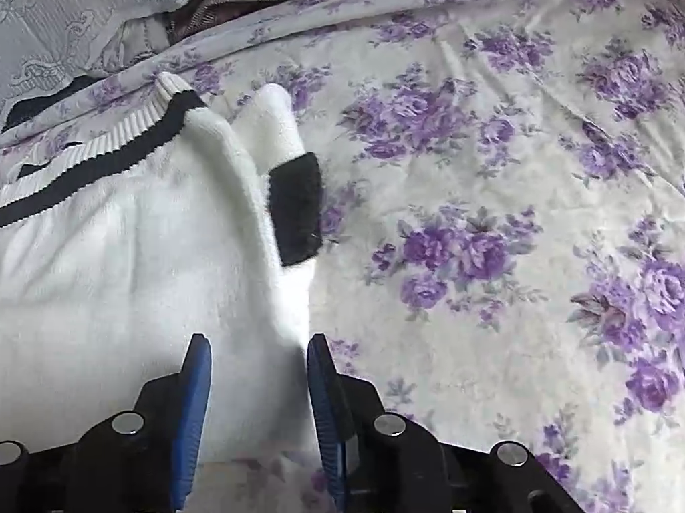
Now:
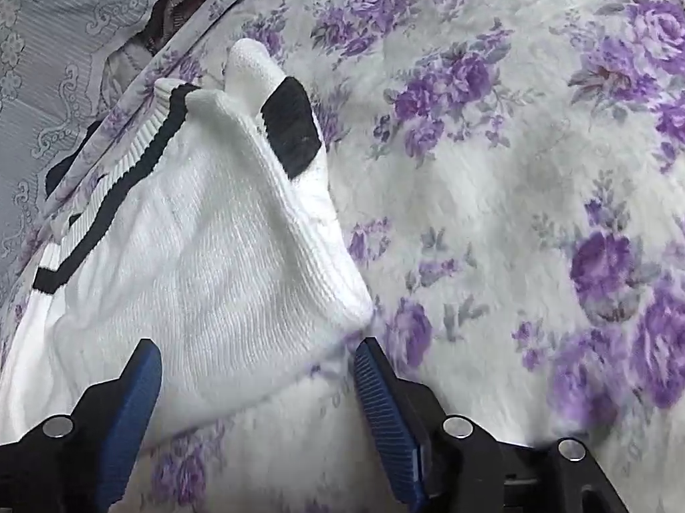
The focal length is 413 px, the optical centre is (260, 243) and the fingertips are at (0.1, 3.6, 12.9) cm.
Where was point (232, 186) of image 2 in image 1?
[215, 241]
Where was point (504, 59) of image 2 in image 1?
[524, 256]
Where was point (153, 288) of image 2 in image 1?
[98, 306]
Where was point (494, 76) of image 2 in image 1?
[509, 266]
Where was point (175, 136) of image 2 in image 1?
[164, 147]
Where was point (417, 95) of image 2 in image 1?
[429, 242]
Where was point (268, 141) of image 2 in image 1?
[270, 213]
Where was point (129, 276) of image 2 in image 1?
[71, 273]
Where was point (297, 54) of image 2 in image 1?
[318, 121]
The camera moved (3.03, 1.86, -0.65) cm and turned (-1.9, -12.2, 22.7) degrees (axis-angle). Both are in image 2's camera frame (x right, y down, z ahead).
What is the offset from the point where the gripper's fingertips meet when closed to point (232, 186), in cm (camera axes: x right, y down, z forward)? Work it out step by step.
Same point in image 1: (215, 241)
Lens distortion: small
Without the rotation = (215, 241) rotated by (1.9, 12.2, -22.7) degrees = (301, 228)
Shift in x = 301 - 232 = 69 px
Pixels from centre = 301 - 260 = 41 px
Depth = (focal length · move right - pixels from centre · move ahead) / shift = (413 · 3.03 - 41 · (-0.65)) / 69 = (1251.39 - (-26.65)) / 69 = 1278.04 / 69 = 18.5 cm
Right of the camera = (x - centre x) · depth / focal length = (232 - 260) · 18.5 / 413 = -1.3 cm
Down from the camera = (y - centre y) · depth / focal length = (186 - 243) · 18.5 / 413 = -2.6 cm
Offset = (right, down, depth) - fingertips = (-1.3, -2.6, 18.5) - (0.1, 3.6, 12.9) = (-1.4, -6.2, 5.6) cm
Would the fingertips close on that exact spot? no
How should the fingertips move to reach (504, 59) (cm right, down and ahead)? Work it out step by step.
Same point in image 1: (524, 256)
Lens distortion: noticeable, but triangulation still works here
Without the rotation = (524, 256) rotated by (1.9, 12.2, -22.7) degrees = (646, 102)
Shift in x = 646 - 504 = 142 px
Pixels from centre = 646 - 260 = 386 px
Depth = (focal length · move right - pixels from centre · move ahead) / shift = (413 · 3.03 - 386 · (-0.65)) / 142 = (1251.39 - (-250.9)) / 142 = 1502.29 / 142 = 10.6 cm
Right of the camera ≈ 7.8 cm
Down from the camera ≈ -5.9 cm
Offset = (right, down, depth) - fingertips = (7.8, -5.9, 10.6) - (0.1, 3.6, 12.9) = (7.7, -9.5, -2.3) cm
Would the fingertips close on that exact spot? no
